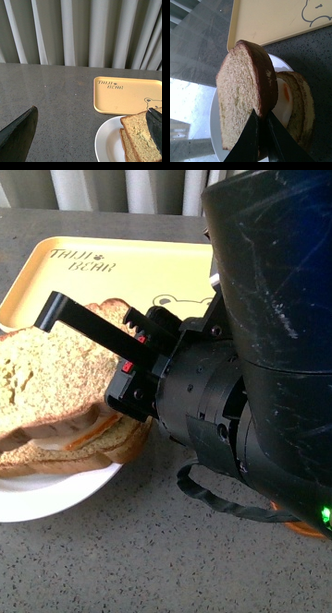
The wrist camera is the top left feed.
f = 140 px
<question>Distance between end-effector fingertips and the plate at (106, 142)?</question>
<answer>27.3 centimetres</answer>
